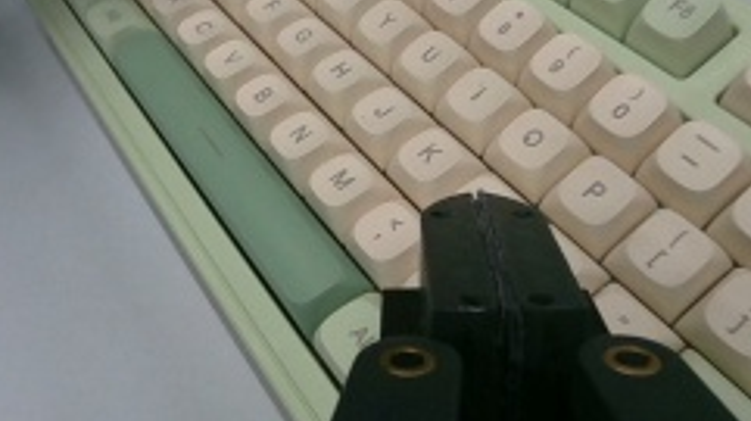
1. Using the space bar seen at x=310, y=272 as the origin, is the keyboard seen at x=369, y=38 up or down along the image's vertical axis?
up
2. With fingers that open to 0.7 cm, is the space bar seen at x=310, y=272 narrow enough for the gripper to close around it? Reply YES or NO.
NO
